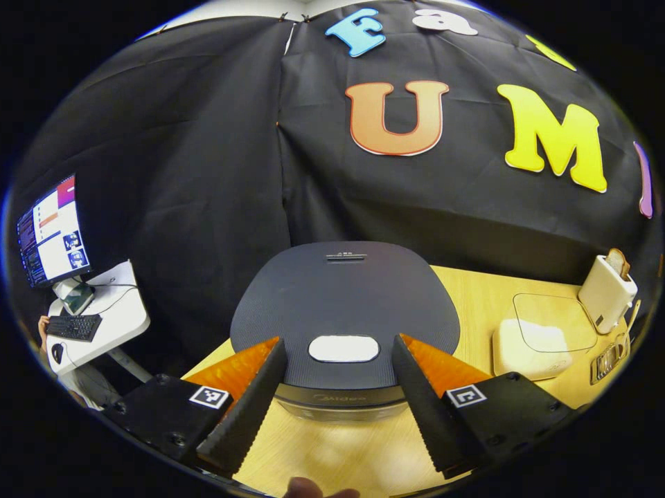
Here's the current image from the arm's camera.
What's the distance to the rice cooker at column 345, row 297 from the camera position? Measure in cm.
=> 19.7 cm
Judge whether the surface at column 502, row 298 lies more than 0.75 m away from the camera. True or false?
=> false
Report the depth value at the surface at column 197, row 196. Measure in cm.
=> 63.3 cm
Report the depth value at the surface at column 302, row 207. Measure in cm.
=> 79.6 cm
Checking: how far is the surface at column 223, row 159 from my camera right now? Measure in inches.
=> 25.1 in
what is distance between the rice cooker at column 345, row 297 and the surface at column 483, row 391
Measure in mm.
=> 151 mm
